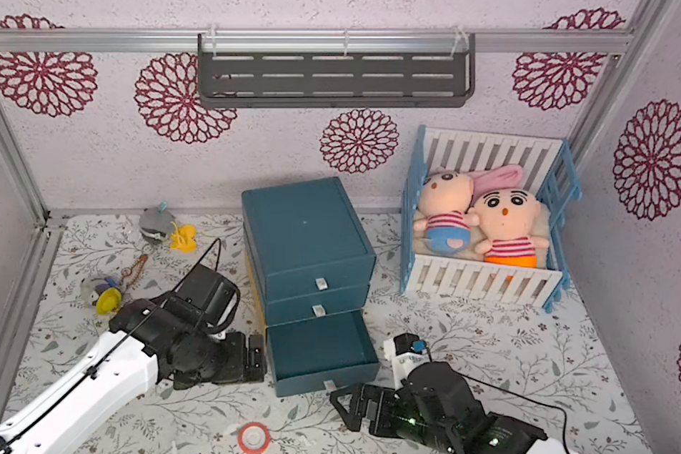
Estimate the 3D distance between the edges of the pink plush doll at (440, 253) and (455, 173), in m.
0.166
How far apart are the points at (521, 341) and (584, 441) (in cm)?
20.1
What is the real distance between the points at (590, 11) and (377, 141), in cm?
43.5
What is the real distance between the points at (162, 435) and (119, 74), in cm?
67.1
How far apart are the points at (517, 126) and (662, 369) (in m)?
0.537
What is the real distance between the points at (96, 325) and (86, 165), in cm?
37.1
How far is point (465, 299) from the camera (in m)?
1.088
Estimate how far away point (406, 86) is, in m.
0.956
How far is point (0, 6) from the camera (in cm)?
91.2
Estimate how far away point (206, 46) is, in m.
0.948
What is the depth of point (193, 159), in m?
1.179
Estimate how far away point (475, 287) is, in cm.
105.9
